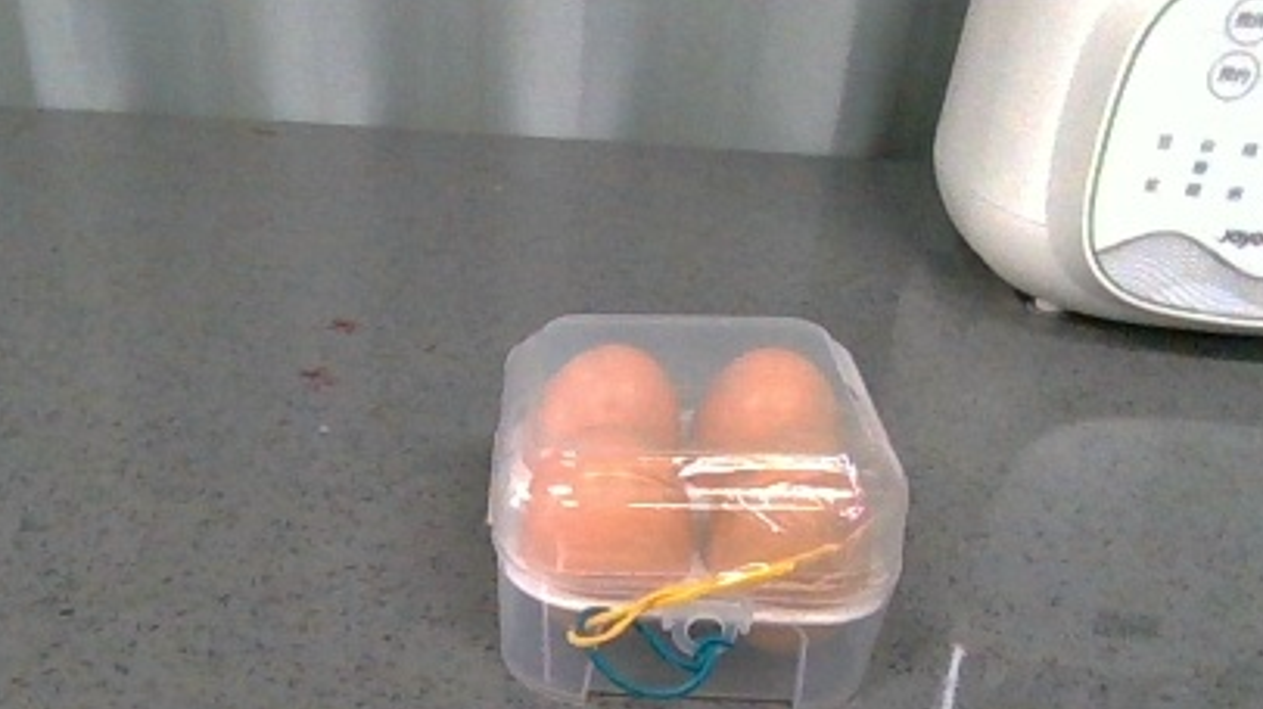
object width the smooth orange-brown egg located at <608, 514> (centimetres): 4
